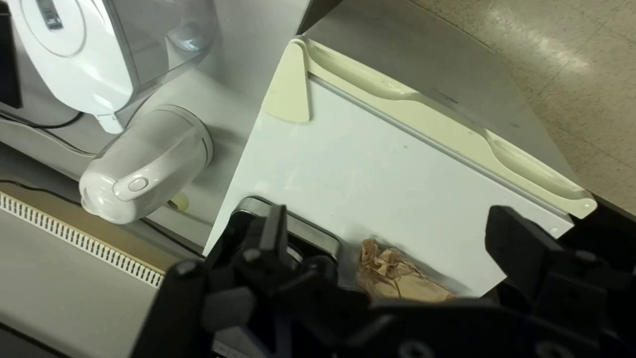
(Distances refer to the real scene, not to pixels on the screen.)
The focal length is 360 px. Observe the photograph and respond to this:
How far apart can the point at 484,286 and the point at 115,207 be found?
24.62 inches

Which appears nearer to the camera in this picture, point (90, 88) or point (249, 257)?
point (249, 257)

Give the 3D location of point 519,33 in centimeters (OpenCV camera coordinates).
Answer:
(60.5, -44.2, 109.7)

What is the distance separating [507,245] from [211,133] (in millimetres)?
689

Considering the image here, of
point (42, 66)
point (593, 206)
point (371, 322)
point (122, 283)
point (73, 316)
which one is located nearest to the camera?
point (371, 322)

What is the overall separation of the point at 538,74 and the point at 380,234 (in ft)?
2.950

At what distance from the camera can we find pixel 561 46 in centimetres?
109.1

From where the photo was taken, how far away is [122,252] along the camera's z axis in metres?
0.832

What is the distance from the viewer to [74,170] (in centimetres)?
93.7

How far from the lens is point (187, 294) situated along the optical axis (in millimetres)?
96

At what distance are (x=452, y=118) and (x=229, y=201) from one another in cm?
40.0

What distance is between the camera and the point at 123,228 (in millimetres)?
896

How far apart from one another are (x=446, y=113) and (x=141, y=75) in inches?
15.44

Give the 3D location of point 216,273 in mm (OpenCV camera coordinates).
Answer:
(-31, 28, 112)

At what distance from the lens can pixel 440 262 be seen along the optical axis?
1.979 ft

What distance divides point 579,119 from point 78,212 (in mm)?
1474

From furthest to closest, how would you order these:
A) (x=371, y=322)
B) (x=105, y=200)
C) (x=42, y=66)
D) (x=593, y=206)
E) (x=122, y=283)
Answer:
(x=122, y=283), (x=105, y=200), (x=593, y=206), (x=42, y=66), (x=371, y=322)

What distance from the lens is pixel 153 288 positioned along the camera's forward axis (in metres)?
0.861

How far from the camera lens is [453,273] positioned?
1.995 feet

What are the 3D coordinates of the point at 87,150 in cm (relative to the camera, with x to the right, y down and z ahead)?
(-56.5, -7.3, 89.4)

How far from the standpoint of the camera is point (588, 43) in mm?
1071

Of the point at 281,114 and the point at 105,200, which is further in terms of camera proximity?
the point at 105,200
